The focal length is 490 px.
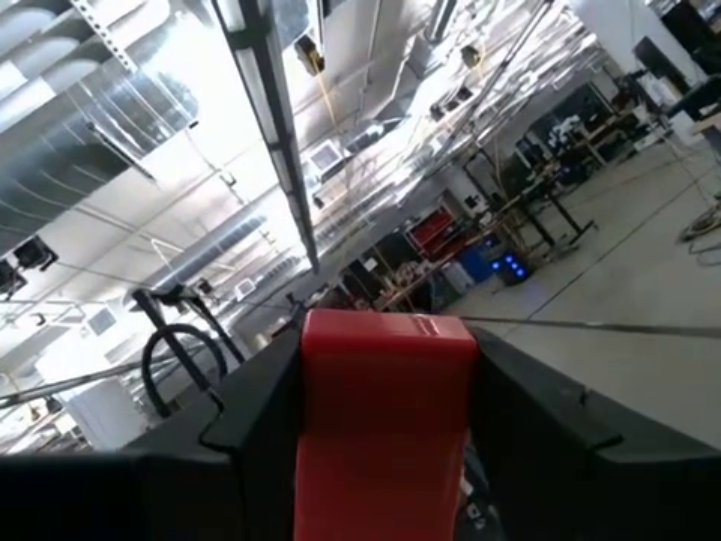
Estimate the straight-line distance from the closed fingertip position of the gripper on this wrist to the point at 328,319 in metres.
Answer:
0.017

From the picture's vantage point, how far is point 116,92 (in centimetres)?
222.9

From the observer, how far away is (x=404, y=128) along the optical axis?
17.902 feet

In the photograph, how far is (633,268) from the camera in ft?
13.487

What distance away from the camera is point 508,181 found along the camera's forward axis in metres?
5.749

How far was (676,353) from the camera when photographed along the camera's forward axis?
269.7cm

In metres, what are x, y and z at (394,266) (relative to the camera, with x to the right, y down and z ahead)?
(0.393, -0.046, 5.819)

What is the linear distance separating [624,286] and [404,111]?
2.791 m

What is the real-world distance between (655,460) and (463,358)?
0.151 ft

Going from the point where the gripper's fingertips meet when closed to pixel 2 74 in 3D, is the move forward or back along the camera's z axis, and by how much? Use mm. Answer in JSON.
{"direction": "forward", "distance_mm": 1613}

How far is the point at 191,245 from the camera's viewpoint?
16.392ft

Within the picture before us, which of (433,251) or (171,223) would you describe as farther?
(433,251)

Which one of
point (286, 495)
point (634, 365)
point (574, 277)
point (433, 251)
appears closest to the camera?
point (286, 495)

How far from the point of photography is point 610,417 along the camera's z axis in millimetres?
67

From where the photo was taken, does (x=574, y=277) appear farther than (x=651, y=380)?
Yes

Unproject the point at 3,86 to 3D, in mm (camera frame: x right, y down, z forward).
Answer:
(-1331, -686, 1747)

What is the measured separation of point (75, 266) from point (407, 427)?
460.7 cm

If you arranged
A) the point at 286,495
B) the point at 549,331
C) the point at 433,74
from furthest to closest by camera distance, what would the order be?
the point at 433,74, the point at 549,331, the point at 286,495

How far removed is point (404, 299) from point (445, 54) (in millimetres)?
2721

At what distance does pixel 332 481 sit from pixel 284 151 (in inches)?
115.77

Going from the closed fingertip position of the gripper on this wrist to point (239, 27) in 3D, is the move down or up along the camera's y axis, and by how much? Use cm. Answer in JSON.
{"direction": "up", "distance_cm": 88.4}

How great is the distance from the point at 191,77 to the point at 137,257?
262.3cm

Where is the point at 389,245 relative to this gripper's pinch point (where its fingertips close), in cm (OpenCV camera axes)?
(33.3, -31.3, 569.4)

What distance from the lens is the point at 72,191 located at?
2.524 meters

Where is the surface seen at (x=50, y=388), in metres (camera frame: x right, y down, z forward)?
(-2.733, 1.039, 4.167)

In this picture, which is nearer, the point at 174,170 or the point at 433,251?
the point at 174,170

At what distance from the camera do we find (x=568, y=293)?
15.106 feet
